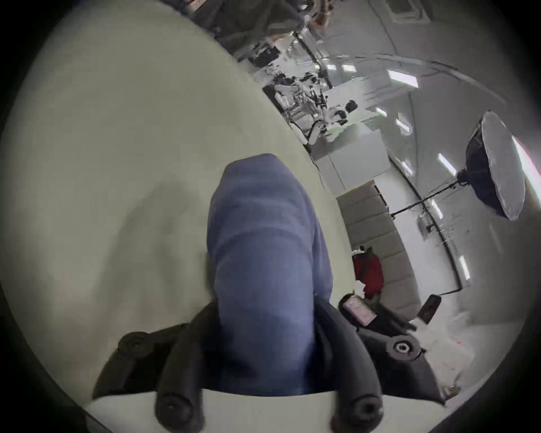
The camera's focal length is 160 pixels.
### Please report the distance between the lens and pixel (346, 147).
2.691 m from the camera.

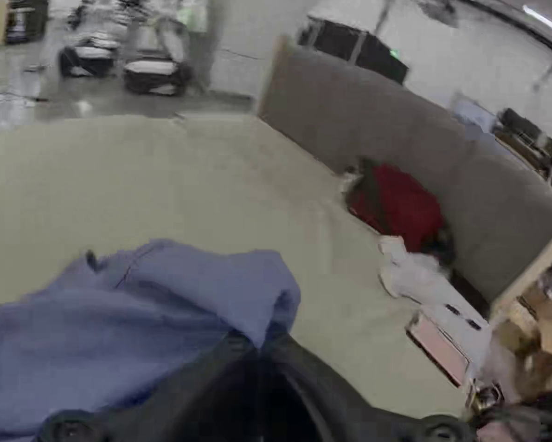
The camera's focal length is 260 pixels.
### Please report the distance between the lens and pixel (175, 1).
1.750 m from the camera.

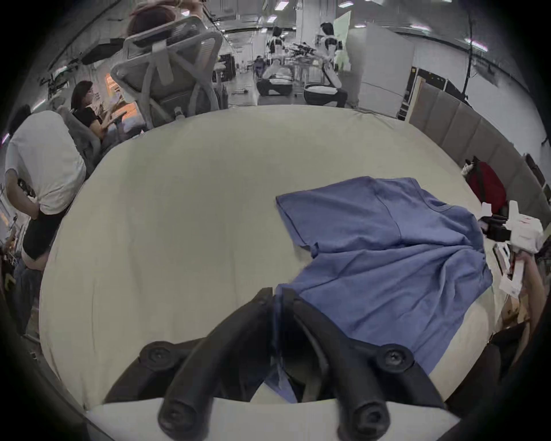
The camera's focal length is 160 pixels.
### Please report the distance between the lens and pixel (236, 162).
0.376 m from the camera.

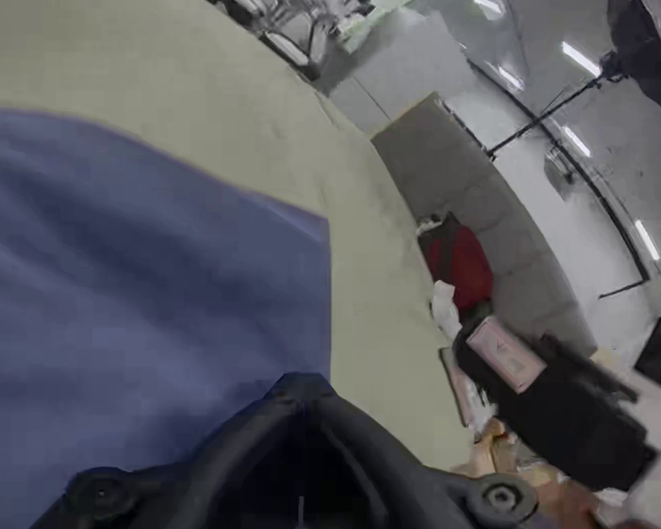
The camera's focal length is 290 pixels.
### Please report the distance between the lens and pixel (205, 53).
0.357 m from the camera.

